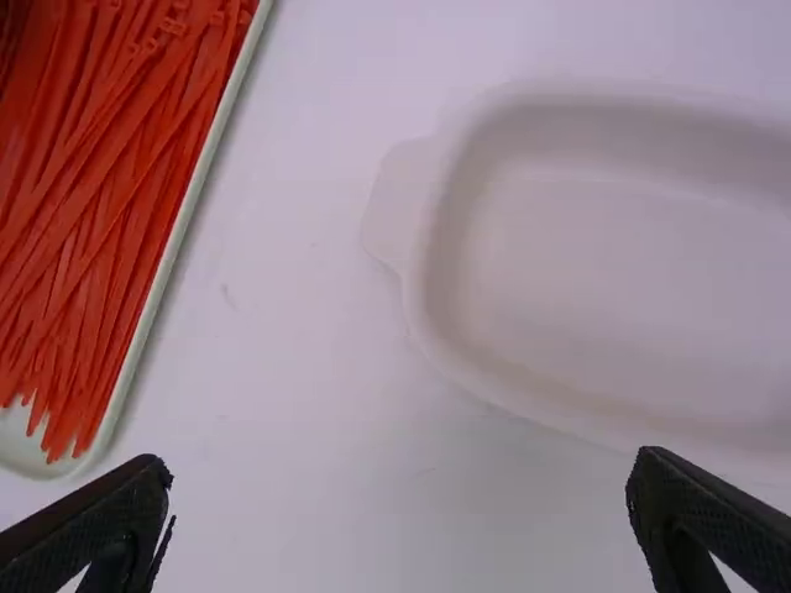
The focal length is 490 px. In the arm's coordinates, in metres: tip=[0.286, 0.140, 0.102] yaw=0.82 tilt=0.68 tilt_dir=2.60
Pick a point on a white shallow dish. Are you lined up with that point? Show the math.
White shallow dish: pixel (586, 241)
Spot straight below the gripper: (450, 436)
Gap right in the image ≈ 0.069 m
Gap up in the image ≈ 0.090 m
Image right, in the arm's axes = (cos(yaw), sin(yaw)) = (cos(0.82), sin(0.82)) = (0.682, 0.731)
Image up, in the arm's axes = (-sin(yaw), cos(yaw)) = (-0.731, 0.682)
Move = gap right · image right + gap up · image up = 0.069 · (0.682, 0.731) + 0.090 · (-0.731, 0.682) = (-0.019, 0.112) m
Goal = tip + move = (0.286, 0.140) + (-0.019, 0.112) = (0.267, 0.252) m
Length of the move = √((-0.019)² + 0.112²) = 0.114 m
Lined up (within 0.02 m)? 0.114 ≥ 0.02, so no
